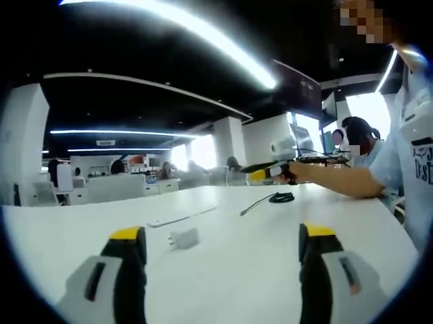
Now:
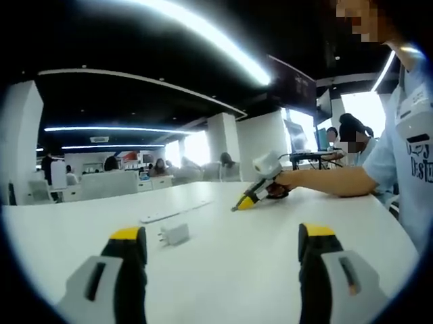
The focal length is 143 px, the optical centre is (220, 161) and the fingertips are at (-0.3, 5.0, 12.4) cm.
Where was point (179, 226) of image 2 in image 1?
[189, 230]
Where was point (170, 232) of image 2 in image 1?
[180, 236]
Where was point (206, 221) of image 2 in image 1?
[214, 225]
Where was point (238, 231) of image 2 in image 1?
[246, 235]
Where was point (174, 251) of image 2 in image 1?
[184, 254]
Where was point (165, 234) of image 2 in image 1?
[175, 238]
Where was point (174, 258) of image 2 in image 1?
[184, 261]
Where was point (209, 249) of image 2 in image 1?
[217, 252]
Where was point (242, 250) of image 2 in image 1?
[250, 253]
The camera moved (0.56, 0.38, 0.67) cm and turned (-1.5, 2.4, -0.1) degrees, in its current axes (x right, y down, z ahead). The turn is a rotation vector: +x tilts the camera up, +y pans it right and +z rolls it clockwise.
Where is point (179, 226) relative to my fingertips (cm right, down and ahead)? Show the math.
Same point in image 1: (189, 230)
Lens distortion: small
Corrected for the turn = (189, 230) rotated by (1.5, -2.4, 0.1) degrees = (183, 226)
Parallax in x = 183 - 179 = 4 px, too small to triangulate
Estimated depth ~ 24.5 cm
Right of the camera ~ -7.8 cm
Down from the camera ~ 12.6 cm
Offset = (right, down, depth) - fingertips = (-7.8, 12.6, 24.5) - (-0.3, 5.0, 12.4) = (-7.5, 7.6, 12.1) cm
If I closed now, would that point be between the fingertips? no
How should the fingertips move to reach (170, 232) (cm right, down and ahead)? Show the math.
Same point in image 1: (180, 236)
Lens distortion: too large to triangulate
Estimated depth ~ 22.9 cm
Right of the camera ~ -9.1 cm
Down from the camera ~ 13.2 cm
Offset = (right, down, depth) - fingertips = (-9.1, 13.2, 22.9) - (-0.3, 5.0, 12.4) = (-8.8, 8.2, 10.5) cm
If I closed now, would that point be between the fingertips? no
